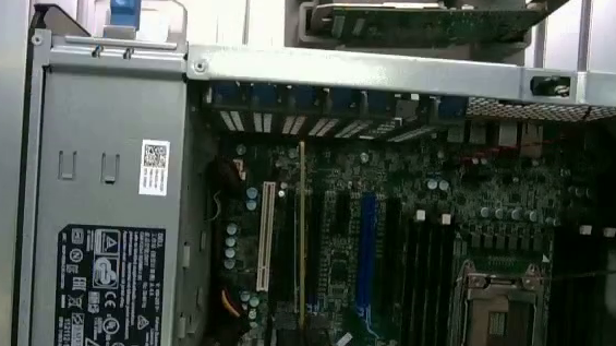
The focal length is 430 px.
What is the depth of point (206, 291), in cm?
32.0
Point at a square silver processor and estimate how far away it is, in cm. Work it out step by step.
Pixel: (497, 310)
Edges: (451, 319), (543, 324)
Span in the image = √((543 - 451)² + (324 - 319)²) = 92 px
Real span ≈ 7.9 cm
Distance from the camera = focal length × real span / span in the image = 430 × 7.9 / 92 = 36.9 cm
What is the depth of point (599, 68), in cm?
37.6
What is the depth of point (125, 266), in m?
0.204
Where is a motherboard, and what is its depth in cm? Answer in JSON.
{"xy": [427, 255], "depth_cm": 35.4}
